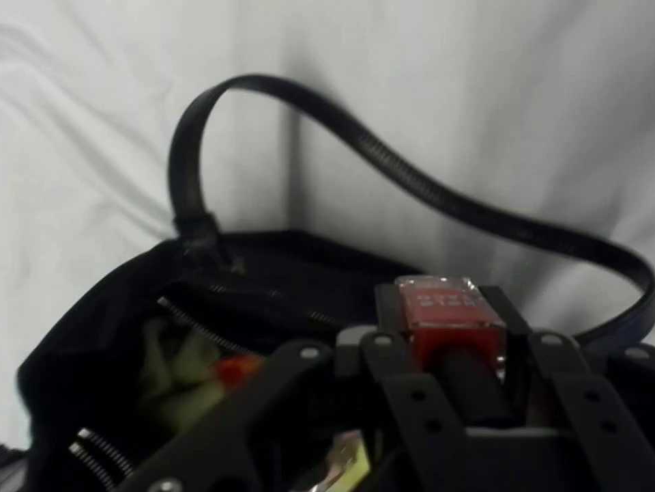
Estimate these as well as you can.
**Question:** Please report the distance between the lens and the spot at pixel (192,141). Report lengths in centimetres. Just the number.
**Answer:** 20.9

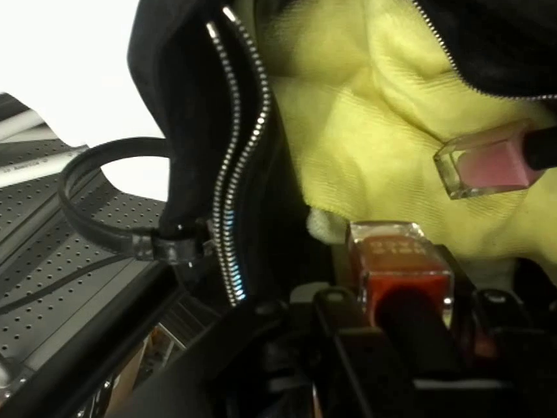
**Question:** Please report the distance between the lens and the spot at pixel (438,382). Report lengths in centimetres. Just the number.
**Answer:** 9.8

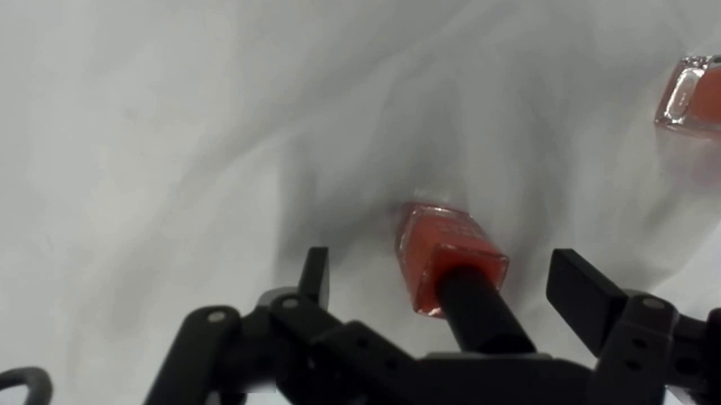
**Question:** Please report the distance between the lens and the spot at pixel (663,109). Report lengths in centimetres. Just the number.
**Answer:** 16.4

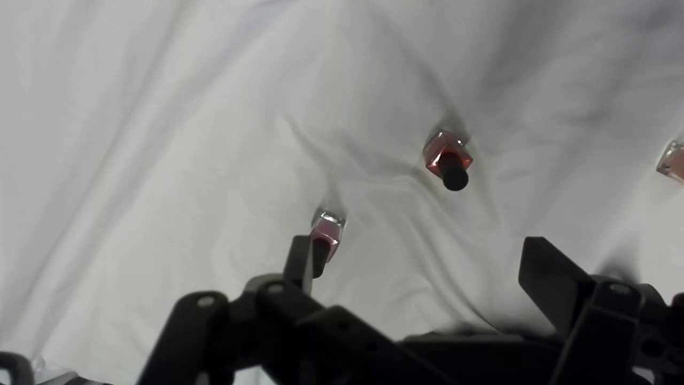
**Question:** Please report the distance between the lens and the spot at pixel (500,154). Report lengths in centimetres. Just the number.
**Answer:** 33.4

